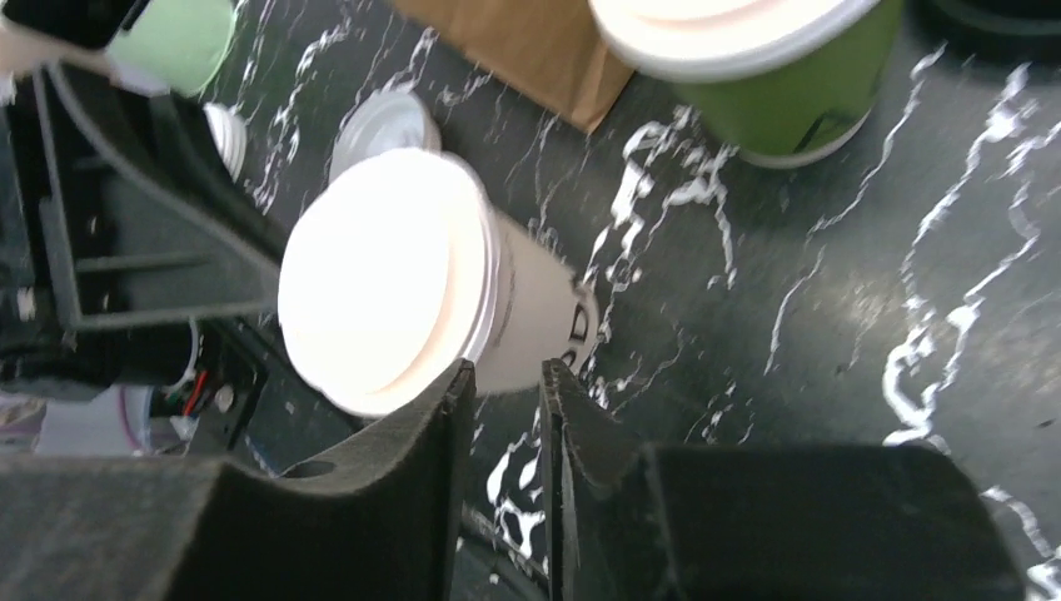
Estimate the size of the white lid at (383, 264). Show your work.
Physical size ≈ 8.8 cm
Opposite edges: (368, 416), (395, 150)
Size in pixels = √((395 - 368)² + (416 - 150)²) = 267 px
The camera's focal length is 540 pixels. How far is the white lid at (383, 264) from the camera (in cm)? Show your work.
Depth = focal length · physical size / size in pixels = 540 · 8.8 / 267 = 17.8 cm
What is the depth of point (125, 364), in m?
0.39
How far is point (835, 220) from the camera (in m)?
0.21
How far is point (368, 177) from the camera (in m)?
0.18
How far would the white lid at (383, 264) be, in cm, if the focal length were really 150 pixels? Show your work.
Depth = focal length · physical size / size in pixels = 150 · 8.8 / 267 = 4.9 cm
